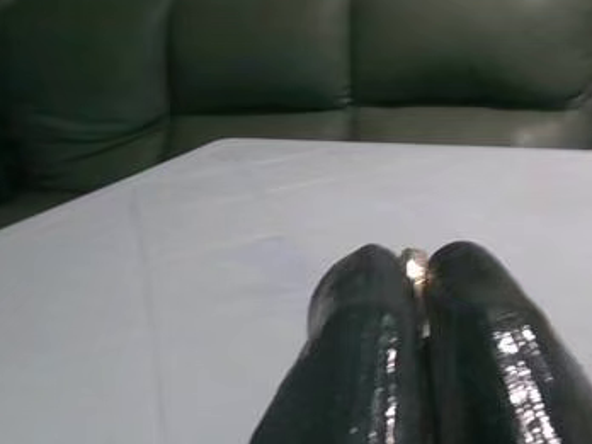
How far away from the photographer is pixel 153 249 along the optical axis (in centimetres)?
50.4

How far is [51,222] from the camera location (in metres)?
0.587

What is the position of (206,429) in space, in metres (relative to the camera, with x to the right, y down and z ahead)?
(-0.037, 0.086, 0.290)

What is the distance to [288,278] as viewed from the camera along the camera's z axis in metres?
0.433

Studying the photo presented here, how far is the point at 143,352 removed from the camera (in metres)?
0.360

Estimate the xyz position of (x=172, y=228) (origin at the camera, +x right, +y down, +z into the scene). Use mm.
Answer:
(-94, 5, 542)

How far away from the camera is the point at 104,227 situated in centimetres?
56.0

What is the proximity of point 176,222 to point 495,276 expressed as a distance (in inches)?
19.45

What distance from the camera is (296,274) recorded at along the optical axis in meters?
0.437

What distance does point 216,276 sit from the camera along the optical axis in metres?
0.446

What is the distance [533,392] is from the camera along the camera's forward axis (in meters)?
0.062

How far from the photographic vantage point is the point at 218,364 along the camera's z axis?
1.119ft

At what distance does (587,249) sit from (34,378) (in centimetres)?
33.1

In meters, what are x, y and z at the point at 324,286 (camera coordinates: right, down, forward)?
(0.004, 0.009, 0.095)
